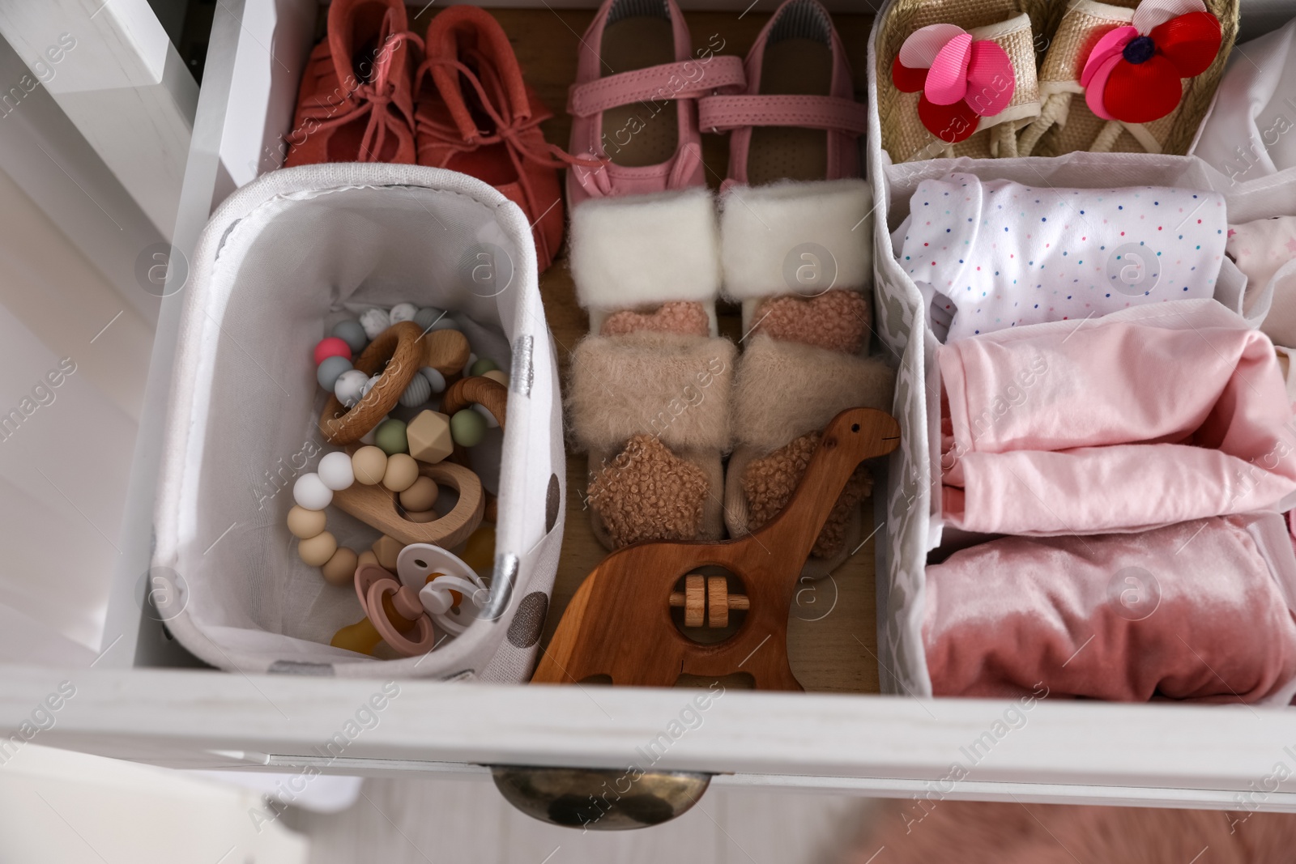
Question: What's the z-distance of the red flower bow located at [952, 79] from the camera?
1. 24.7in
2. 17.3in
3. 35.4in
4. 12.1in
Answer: 2. 17.3in

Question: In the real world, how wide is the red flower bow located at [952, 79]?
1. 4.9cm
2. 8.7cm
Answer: 1. 4.9cm

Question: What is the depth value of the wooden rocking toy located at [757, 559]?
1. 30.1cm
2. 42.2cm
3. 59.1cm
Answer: 2. 42.2cm

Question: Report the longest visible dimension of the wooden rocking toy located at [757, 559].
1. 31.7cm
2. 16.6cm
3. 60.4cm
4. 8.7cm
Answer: 2. 16.6cm

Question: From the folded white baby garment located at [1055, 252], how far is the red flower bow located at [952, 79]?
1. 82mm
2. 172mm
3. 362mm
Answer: 1. 82mm

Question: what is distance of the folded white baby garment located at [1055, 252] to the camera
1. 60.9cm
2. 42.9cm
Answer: 2. 42.9cm

